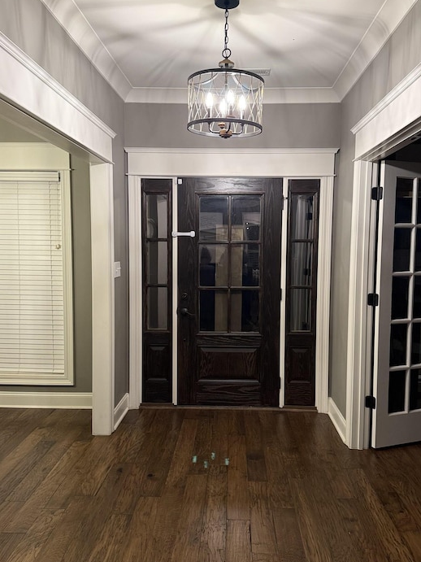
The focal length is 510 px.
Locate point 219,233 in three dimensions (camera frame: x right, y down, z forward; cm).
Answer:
(7, -41, 437)

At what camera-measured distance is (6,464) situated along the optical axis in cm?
335

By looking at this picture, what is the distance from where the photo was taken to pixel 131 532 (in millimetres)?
2561

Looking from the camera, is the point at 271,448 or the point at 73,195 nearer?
the point at 271,448

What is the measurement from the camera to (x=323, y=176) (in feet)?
14.0

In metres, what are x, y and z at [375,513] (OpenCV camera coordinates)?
(0.89, 1.26, 2.72)

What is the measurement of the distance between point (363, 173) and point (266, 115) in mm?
1198

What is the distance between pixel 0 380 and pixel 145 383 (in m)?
1.26

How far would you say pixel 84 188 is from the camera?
4.28 meters

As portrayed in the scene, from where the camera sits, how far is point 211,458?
344 centimetres

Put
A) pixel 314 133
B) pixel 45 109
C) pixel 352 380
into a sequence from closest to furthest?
pixel 45 109 < pixel 352 380 < pixel 314 133

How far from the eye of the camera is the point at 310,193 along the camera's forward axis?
4312 mm

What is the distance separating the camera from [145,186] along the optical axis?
4.36 meters

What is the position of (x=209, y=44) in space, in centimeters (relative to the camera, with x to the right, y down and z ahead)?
(-1, -150, 322)

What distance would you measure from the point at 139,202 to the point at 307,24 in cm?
202

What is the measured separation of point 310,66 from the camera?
11.8 feet

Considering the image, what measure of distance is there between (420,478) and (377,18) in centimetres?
271

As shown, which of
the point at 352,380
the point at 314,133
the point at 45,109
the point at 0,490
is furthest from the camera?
the point at 314,133

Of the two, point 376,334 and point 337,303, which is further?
point 337,303

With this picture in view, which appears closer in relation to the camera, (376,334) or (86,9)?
(86,9)

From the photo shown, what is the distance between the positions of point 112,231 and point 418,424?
2.65 m

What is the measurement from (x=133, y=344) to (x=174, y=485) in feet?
5.21

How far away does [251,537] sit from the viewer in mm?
2520
